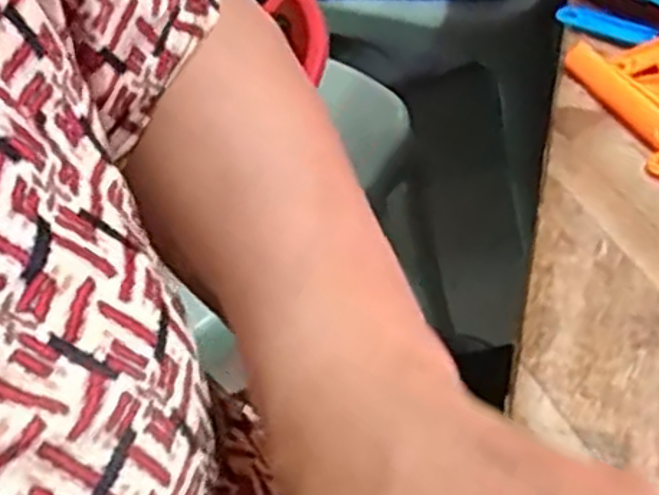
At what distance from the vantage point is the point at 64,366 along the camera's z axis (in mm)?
210

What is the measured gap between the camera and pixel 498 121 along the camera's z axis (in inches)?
39.52

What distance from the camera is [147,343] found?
0.233 m

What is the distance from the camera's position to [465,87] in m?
1.000

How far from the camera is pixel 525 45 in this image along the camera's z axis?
3.009 feet

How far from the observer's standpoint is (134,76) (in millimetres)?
297

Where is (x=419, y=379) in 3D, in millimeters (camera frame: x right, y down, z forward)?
(24, 34, 227)

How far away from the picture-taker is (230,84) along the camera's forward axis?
311 mm

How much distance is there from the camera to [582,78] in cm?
42.5

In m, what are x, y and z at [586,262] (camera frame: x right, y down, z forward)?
(0.107, 0.006, 0.355)

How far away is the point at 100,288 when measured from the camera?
8.82 inches

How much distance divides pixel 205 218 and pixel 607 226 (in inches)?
7.00

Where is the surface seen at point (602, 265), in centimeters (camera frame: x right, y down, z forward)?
(11.3, 0.8, 35.4)
